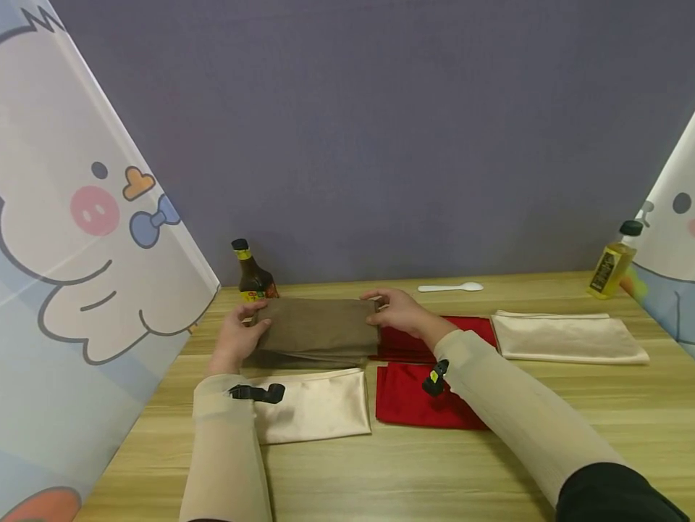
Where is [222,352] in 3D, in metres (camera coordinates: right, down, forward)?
(-0.201, 0.163, 0.541)

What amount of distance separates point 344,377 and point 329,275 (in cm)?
35.3

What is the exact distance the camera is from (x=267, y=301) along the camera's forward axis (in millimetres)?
684

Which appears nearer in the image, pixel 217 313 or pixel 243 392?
pixel 243 392

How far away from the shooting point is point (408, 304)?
569 mm

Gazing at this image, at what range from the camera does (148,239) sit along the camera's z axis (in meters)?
0.65

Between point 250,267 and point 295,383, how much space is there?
0.30 meters

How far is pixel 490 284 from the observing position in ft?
2.58

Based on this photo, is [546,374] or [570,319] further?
[570,319]

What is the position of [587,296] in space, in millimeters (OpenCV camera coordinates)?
(543, 89, 706)

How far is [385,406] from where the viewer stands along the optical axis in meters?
0.55

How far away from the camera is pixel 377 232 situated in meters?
0.86

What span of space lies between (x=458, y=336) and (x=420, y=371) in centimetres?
14.4

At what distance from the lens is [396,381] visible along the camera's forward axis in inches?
23.13

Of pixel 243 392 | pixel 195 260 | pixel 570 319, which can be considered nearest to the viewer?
pixel 243 392

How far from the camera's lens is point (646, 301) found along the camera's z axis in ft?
2.14

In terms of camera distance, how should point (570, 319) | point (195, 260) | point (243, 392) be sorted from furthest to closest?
1. point (195, 260)
2. point (570, 319)
3. point (243, 392)

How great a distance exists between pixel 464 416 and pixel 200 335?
58.6cm

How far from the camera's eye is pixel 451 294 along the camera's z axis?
2.480 ft

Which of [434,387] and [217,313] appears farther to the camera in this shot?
[217,313]

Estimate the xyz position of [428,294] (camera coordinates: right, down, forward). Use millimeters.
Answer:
(191, 88, 761)

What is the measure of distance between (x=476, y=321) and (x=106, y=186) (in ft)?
2.40

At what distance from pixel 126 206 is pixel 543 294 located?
0.87 metres
